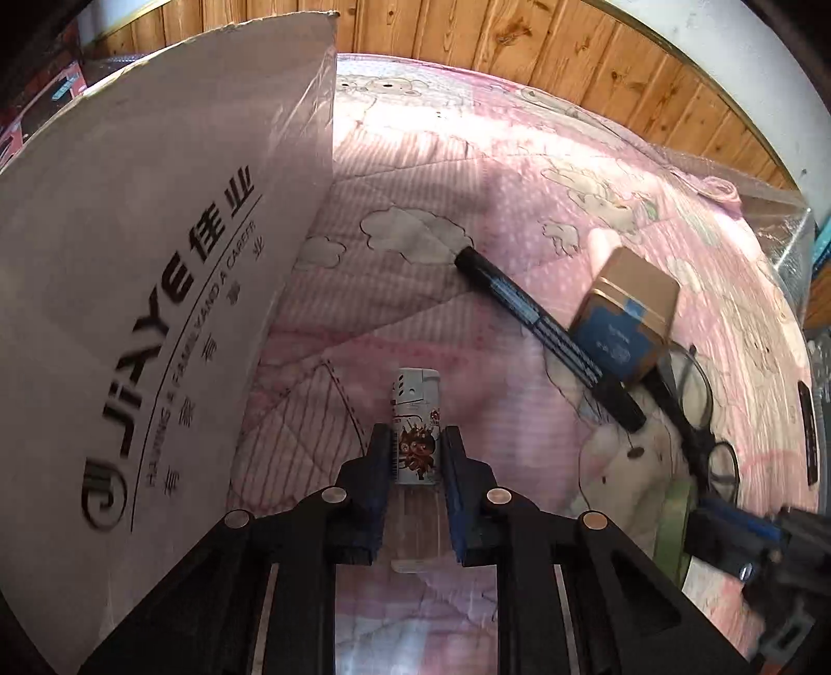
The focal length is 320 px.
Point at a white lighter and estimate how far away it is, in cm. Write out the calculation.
Position in the image: (416, 385)
Edge pixels: (415, 368), (415, 484)
Apparent span = 484 - 368 = 116 px
True span ~ 4.5 cm
Depth = focal length * true span / apparent span = 320 * 4.5 / 116 = 12.4 cm
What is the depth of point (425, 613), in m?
0.095
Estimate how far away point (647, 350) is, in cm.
11.9
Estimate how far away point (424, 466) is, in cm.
11.1
